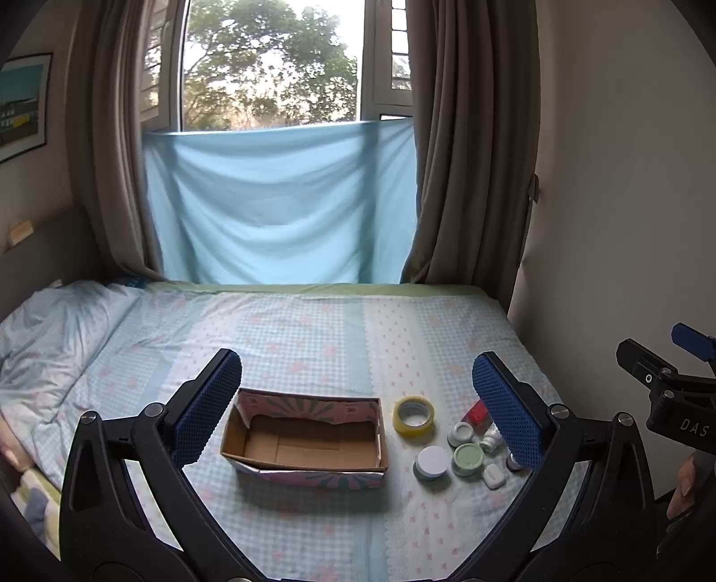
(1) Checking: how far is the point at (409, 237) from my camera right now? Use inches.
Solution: Approx. 47.6 in
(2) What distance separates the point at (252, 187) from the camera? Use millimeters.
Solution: Approx. 1071 mm
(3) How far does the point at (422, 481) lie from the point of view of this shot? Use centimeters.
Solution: Approx. 43.8 cm
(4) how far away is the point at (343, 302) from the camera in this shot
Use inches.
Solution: Approx. 38.1 in
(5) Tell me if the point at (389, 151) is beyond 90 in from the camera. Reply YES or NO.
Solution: NO
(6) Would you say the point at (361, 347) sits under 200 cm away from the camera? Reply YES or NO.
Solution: YES
